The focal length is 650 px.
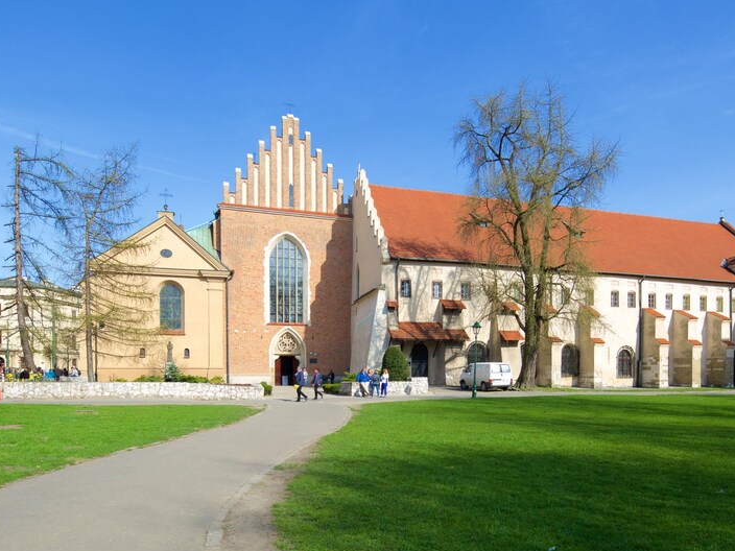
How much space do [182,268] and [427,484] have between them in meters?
37.9

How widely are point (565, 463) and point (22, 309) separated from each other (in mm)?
30896

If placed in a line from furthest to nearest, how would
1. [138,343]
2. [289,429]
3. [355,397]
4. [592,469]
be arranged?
[138,343] > [355,397] > [289,429] > [592,469]

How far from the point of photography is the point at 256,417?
20260mm

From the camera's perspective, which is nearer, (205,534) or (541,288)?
(205,534)

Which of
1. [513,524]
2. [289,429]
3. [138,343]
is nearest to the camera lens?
[513,524]

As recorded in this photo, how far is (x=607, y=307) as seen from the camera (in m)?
47.3

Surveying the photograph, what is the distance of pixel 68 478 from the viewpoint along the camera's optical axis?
385 inches

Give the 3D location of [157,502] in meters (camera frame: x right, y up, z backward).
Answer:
(-2.65, -2.86, -8.18)

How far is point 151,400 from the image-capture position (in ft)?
96.2

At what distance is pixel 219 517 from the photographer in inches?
290

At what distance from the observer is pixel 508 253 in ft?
138

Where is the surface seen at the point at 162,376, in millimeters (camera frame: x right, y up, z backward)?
(-12602, -6205, -40028)

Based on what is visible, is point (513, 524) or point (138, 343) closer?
point (513, 524)

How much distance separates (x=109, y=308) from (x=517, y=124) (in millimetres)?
25708

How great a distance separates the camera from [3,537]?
21.6 feet

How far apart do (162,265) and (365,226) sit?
14.0 metres

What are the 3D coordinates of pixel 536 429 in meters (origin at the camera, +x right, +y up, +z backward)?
(4.21, -3.84, -15.94)

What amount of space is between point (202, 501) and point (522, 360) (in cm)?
3436

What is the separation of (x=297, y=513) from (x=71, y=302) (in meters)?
33.2

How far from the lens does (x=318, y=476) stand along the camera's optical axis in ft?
31.7

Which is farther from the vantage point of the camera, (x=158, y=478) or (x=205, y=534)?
(x=158, y=478)

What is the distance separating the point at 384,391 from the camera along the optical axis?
1325 inches
